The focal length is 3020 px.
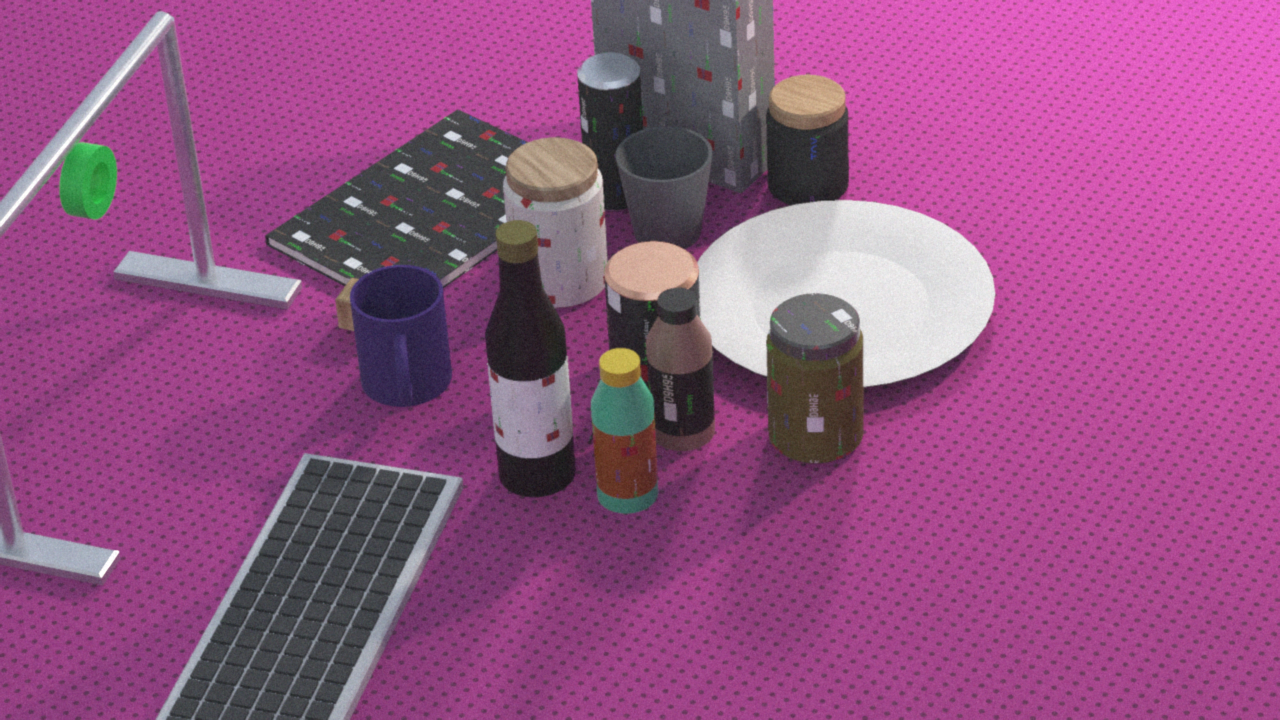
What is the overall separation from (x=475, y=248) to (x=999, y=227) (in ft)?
1.458

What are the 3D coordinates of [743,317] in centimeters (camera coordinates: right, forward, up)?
(8.5, 246.7, 3.5)

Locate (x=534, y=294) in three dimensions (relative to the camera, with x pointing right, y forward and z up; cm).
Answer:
(-7.7, 221.6, 4.8)

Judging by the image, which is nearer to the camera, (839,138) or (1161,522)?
(1161,522)

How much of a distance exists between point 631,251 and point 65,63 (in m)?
0.723

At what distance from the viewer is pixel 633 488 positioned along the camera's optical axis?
2.282m

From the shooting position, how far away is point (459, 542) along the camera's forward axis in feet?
7.481

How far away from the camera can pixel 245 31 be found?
9.361 feet

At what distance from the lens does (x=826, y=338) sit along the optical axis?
89.12 inches

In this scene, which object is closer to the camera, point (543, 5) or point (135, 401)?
point (135, 401)

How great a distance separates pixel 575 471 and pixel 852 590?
0.251 m

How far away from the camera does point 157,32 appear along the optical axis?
2358 mm

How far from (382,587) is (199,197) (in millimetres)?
434

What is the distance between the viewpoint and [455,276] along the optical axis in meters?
2.537

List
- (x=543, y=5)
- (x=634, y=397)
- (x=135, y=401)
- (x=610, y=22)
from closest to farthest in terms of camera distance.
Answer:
1. (x=634, y=397)
2. (x=135, y=401)
3. (x=610, y=22)
4. (x=543, y=5)

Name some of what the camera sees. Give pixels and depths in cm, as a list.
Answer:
- plate (857, 261): 252.4 cm
- jar (561, 215): 243.3 cm

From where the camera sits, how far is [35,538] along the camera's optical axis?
2287mm

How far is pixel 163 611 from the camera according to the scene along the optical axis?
223.6 cm
